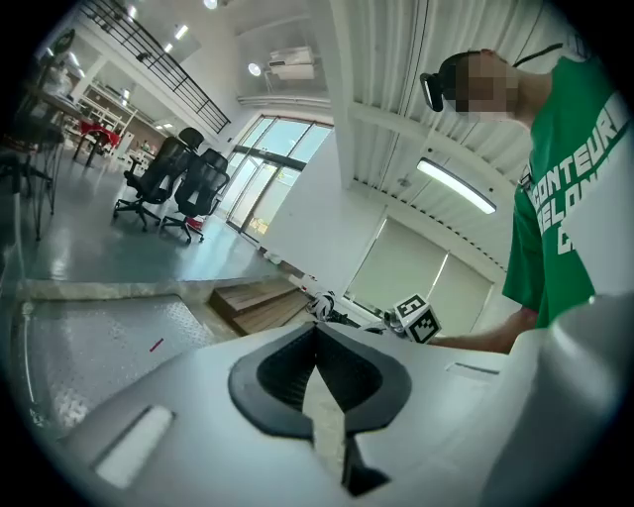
Need the camera-distance difference: pixel 274,114 minus pixel 276,252. Reply in plain English.
Pixel 274,114 sits deeper in the scene than pixel 276,252, by 3.0 ft.
From this vantage point, how far off is pixel 362,267? Reply in plain English.
In camera coordinates, pixel 362,267 has a depth of 10.7 ft.
How far back from the lens is pixel 331,283? Reply in plain English.
The photo places pixel 331,283 at a depth of 10.6 ft.
Judge whether pixel 381,134 lies more than 13 ft away from the camera. Write 1 for yes and 0 for no.
0
Tell me the distance from the viewpoint to pixel 413,184. Reply in plain English.
Relative to the camera, pixel 413,184 sits at a depth of 7.4 ft.
